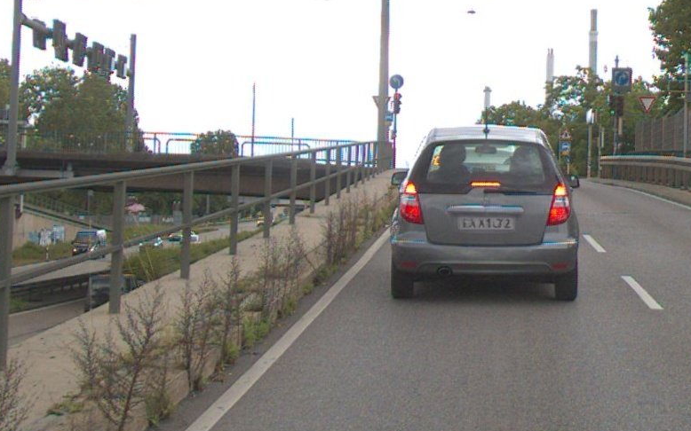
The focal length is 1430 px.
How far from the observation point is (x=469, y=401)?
855 cm

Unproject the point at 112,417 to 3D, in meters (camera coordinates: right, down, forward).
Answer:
(-1.05, 0.87, 6.78)

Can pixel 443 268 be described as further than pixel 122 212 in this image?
Yes

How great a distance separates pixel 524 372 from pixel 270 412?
210 cm

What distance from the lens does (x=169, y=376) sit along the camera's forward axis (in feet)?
25.0

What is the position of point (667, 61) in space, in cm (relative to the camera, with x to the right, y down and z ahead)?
(1126, -515, 4941)

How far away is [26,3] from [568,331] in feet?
182

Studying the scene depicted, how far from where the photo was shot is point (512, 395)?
8662 millimetres

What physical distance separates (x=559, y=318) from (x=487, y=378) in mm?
3247

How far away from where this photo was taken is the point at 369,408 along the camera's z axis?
8.36 meters

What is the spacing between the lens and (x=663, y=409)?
818 centimetres

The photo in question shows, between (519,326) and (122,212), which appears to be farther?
(519,326)

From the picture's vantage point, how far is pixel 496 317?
12.3 meters

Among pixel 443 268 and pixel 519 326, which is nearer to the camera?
pixel 519 326

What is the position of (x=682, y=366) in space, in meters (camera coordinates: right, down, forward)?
(2.29, 1.00, 9.66)

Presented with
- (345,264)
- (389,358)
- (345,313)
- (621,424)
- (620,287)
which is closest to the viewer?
(621,424)

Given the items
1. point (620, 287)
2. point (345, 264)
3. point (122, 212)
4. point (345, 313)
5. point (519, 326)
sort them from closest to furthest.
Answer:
point (122, 212)
point (519, 326)
point (345, 313)
point (620, 287)
point (345, 264)

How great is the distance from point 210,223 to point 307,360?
14.4 ft

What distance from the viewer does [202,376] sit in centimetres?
869

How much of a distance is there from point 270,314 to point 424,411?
10.6 ft

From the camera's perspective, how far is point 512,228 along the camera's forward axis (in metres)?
13.0

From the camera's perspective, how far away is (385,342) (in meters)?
10.8

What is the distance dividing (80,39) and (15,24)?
8722 millimetres
